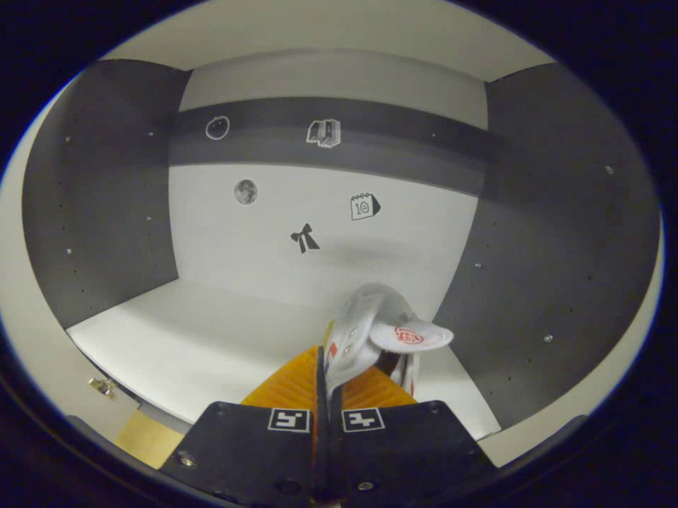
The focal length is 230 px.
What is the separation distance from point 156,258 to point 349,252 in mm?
327

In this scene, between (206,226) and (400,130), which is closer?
(400,130)

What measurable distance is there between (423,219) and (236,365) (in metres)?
0.30

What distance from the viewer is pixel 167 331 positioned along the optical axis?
0.20m

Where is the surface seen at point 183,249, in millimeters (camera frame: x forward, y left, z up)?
(341, 281, 12)

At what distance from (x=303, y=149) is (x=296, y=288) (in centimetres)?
23.6

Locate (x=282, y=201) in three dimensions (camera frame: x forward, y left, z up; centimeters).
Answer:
(29.7, 7.7, 8.3)

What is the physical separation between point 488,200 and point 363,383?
28.1 centimetres

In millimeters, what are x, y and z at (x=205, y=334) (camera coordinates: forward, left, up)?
(228, 164, -113)

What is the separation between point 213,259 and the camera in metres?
0.34

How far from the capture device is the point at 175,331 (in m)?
0.21

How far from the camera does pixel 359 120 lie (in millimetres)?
244

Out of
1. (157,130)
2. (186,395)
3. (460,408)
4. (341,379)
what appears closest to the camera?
(341,379)

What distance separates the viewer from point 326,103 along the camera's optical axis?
237mm

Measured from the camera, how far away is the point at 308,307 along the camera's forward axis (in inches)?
14.21

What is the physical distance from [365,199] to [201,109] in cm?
31.7

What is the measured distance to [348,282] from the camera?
34.0cm

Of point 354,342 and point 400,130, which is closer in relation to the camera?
point 354,342

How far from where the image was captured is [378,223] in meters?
0.30

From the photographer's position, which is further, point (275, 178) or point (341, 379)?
point (275, 178)

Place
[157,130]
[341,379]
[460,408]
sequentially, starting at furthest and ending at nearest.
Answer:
[157,130] → [460,408] → [341,379]

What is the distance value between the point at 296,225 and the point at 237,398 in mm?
253

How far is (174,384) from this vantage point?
0.428 feet
